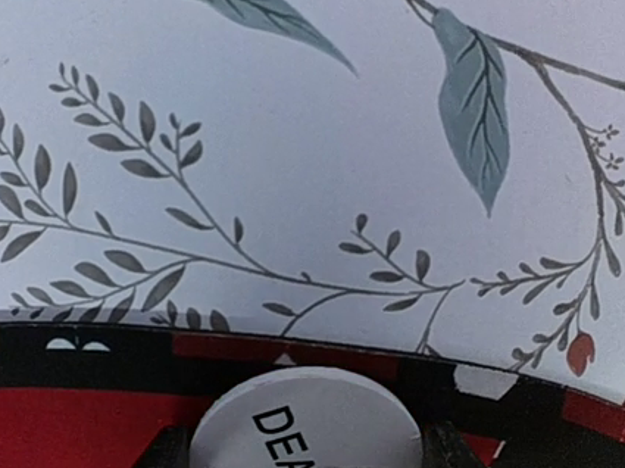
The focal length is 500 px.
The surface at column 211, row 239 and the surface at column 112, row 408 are 4.3 cm apart.
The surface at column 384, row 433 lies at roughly 9.2 cm from the camera.
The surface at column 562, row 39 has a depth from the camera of 9.2 cm.
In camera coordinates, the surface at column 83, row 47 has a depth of 8.7 cm.
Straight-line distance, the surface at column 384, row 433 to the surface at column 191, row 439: 3.8 cm.
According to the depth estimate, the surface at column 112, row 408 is 9.6 cm from the camera.
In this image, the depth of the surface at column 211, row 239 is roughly 9.3 cm.
